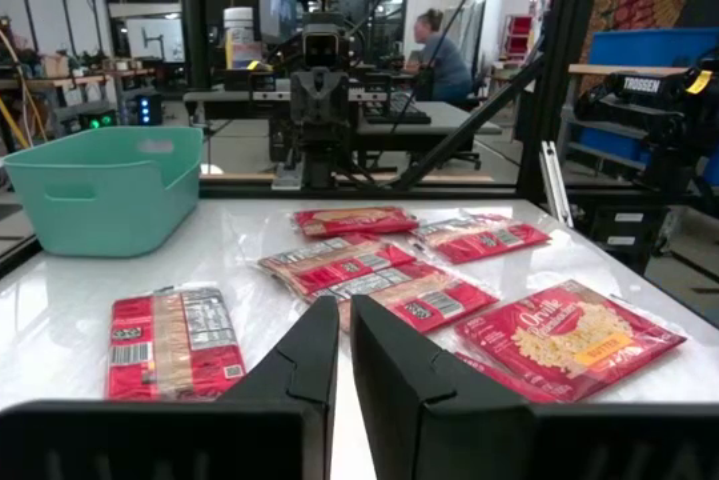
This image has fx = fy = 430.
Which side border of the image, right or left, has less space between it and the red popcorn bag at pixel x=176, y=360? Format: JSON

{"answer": "left"}

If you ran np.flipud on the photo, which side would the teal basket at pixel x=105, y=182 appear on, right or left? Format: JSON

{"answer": "left"}

